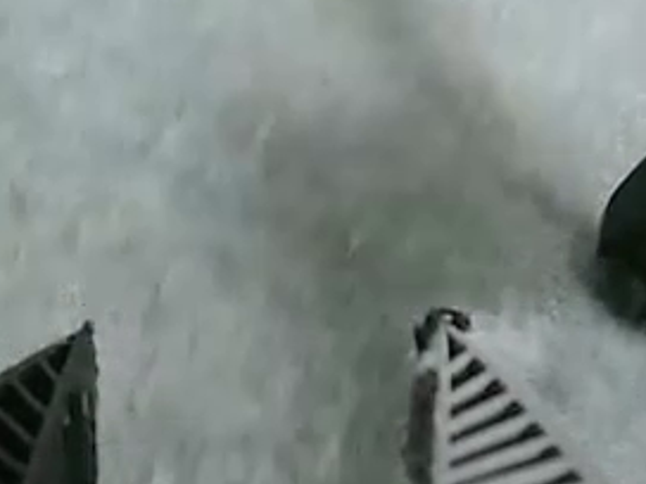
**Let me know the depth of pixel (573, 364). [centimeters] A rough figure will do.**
Depth: 30 centimeters.

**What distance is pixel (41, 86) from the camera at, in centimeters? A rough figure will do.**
I'd estimate 27 centimeters.

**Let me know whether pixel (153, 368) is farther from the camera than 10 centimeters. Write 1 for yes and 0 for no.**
1

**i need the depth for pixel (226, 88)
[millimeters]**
It's roughly 301 millimeters from the lens.

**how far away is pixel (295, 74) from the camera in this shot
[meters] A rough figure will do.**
Somewhere near 0.32 meters.

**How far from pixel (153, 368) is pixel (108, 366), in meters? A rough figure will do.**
My estimate is 0.01 meters.

